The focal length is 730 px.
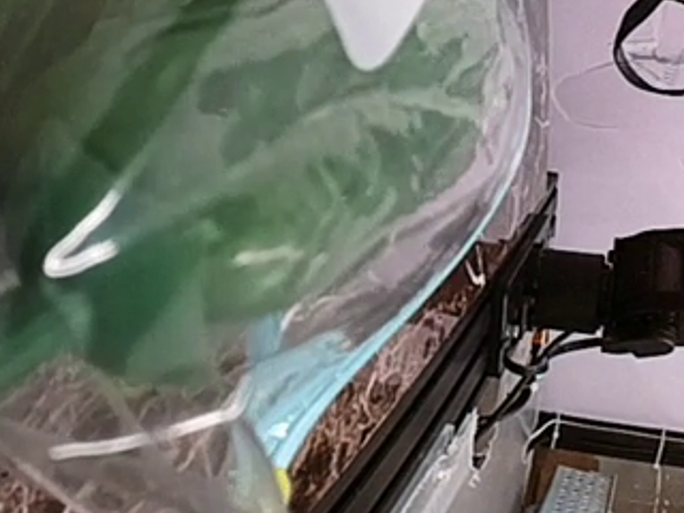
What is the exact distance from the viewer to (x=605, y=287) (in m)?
0.525

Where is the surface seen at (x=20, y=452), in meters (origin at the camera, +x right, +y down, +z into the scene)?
(-0.051, 0.032, 0.107)

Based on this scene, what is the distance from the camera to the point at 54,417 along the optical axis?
0.101 meters

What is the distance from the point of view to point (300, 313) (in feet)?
0.366

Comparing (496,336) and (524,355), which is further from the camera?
(524,355)

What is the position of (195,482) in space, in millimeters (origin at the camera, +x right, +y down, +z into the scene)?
(-19, 31, 95)

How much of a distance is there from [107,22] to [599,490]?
899mm

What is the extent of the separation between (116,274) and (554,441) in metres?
0.794

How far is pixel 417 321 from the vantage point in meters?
0.328

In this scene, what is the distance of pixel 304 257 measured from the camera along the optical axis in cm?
11.3

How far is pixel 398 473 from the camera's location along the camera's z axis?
341 millimetres

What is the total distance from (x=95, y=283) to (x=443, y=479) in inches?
13.62

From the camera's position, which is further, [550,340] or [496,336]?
[550,340]

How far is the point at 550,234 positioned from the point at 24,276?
674 mm

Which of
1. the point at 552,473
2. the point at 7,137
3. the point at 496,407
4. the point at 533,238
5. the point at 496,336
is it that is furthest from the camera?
the point at 552,473

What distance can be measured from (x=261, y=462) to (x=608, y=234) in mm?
726

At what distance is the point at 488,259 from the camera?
45.4cm

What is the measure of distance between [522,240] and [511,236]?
3.8 centimetres

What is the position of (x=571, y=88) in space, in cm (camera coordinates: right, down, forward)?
(24.1, -16.8, 72.4)

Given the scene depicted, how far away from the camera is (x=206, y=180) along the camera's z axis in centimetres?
10.6

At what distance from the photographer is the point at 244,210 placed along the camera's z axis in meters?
0.109

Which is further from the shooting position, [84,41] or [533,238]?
[533,238]

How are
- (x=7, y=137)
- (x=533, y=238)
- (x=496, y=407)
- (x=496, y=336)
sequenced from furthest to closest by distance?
(x=533, y=238)
(x=496, y=407)
(x=496, y=336)
(x=7, y=137)
